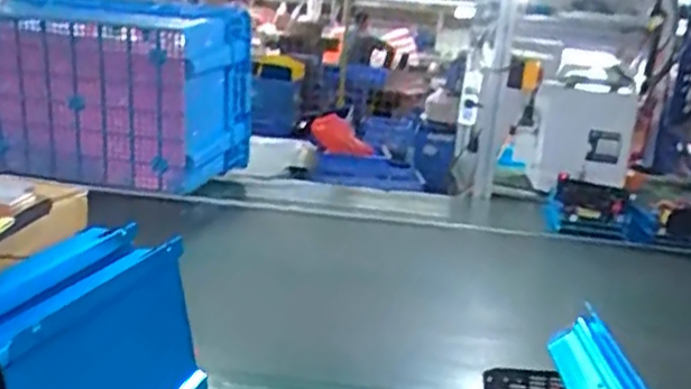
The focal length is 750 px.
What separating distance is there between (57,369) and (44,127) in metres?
0.961

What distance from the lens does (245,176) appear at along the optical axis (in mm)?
1854

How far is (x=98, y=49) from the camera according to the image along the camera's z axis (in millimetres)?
1537

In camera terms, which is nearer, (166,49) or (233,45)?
(166,49)

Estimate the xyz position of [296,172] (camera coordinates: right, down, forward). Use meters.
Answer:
(-0.151, -0.069, 2.299)

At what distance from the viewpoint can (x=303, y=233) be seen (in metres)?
1.629

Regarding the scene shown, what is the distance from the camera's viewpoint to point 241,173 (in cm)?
186.8

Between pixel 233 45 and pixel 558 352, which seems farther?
pixel 233 45

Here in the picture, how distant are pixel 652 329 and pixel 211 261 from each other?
32.22 inches

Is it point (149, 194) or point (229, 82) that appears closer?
point (149, 194)

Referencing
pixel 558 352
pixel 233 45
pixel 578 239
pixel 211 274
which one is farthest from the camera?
pixel 233 45

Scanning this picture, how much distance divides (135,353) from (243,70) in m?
1.145

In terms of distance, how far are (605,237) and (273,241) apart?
696mm

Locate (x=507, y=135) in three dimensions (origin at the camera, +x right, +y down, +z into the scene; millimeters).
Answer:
(499, -183, 2312)

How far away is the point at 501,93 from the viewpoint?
1951 mm

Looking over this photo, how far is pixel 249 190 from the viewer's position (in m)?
1.802

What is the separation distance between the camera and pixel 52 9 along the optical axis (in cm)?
169.0

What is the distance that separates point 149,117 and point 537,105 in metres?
1.154

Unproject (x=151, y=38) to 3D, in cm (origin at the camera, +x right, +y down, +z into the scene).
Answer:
(-39.5, -31.8, 150.9)

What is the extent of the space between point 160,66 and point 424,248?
2.219ft

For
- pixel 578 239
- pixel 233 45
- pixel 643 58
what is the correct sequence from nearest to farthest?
pixel 578 239
pixel 233 45
pixel 643 58

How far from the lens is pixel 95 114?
5.211 feet

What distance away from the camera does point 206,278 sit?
1.411 m
